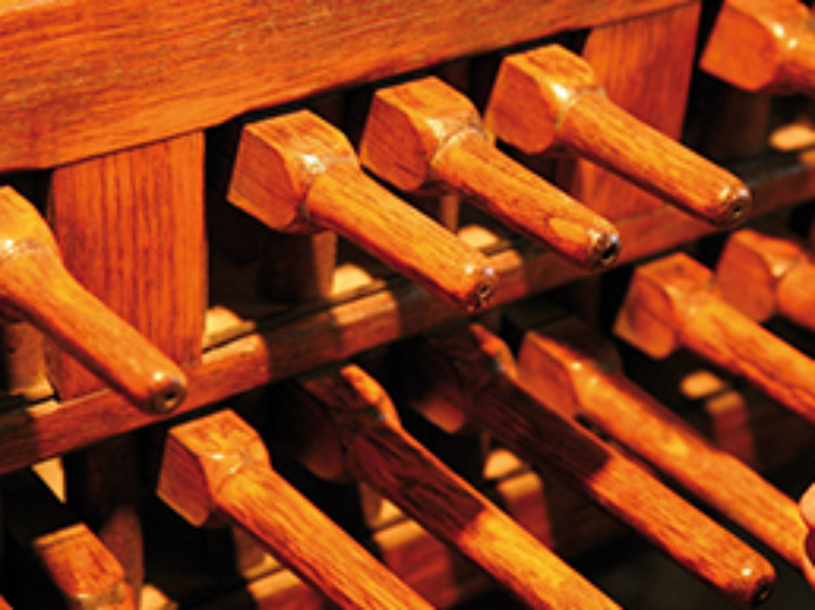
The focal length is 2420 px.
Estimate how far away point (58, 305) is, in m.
0.736
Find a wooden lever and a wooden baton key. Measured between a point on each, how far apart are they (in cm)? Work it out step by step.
Wooden lever: at (573, 456), depth ~ 87.3 cm
Wooden baton key: at (453, 510), depth ~ 84.0 cm
Gap across the image ~ 4.6 cm
Depth gap = 87.3 - 84.0 = 3.3 cm
Total distance = sqrt(gap across the image**2 + depth gap**2) = sqrt(4.6**2 + 3.3**2) = 5.7 cm
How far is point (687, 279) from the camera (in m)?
0.967
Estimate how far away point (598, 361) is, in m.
0.950
